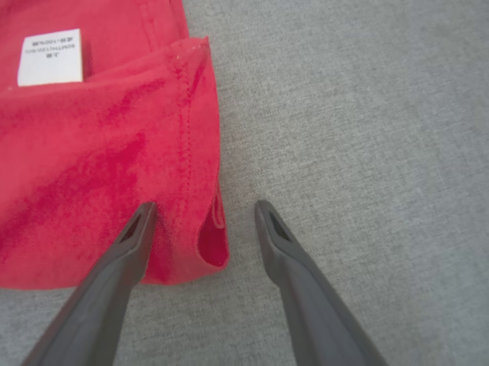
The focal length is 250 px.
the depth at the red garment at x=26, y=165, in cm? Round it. 11 centimeters.
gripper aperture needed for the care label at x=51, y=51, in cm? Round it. 3 centimeters.
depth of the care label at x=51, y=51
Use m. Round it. 0.12 meters.
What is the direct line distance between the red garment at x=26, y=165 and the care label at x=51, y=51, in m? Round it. 0.06 meters.
